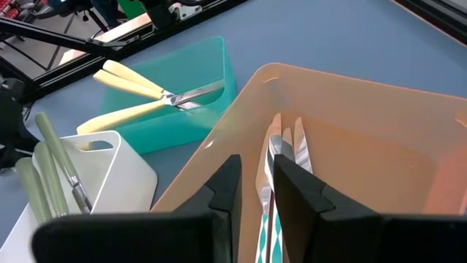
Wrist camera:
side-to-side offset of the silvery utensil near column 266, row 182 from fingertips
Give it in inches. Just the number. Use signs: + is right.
+1.0

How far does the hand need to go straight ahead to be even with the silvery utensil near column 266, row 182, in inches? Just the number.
4.4

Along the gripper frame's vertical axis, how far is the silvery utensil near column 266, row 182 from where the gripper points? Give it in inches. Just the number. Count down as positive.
+3.1

